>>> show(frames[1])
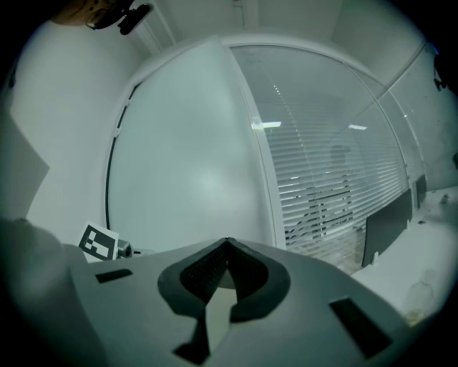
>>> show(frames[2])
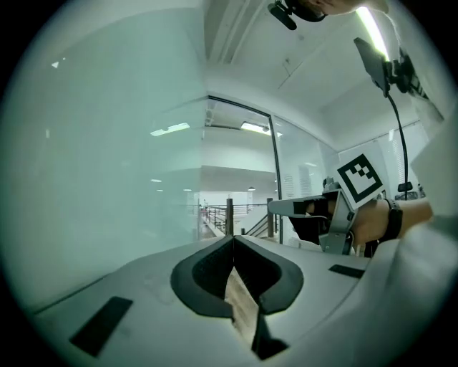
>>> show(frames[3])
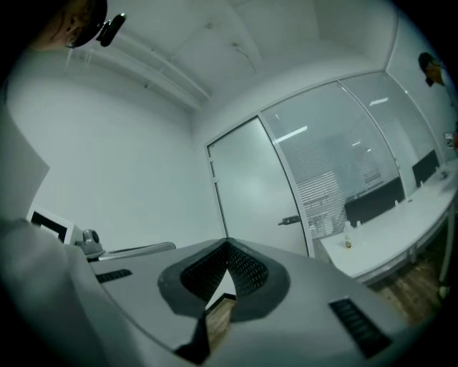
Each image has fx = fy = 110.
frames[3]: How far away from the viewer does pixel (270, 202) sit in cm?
approximately 109.1 cm

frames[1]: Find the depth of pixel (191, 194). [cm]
approximately 39.0 cm

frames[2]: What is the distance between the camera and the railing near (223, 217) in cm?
approximately 90.2 cm

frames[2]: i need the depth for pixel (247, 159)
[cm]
approximately 107.0 cm

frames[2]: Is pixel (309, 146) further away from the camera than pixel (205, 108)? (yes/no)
yes

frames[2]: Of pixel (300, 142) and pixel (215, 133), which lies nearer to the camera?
pixel (215, 133)

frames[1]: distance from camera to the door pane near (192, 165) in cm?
approximately 40.6 cm

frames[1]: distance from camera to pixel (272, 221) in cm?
approximately 30.8 cm

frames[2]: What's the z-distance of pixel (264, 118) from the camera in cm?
approximately 126.4 cm

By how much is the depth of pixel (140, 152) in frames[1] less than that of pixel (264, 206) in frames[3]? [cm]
66.2 cm

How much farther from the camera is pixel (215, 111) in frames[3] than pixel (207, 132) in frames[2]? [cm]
64.3 cm

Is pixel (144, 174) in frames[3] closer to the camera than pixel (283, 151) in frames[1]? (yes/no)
no

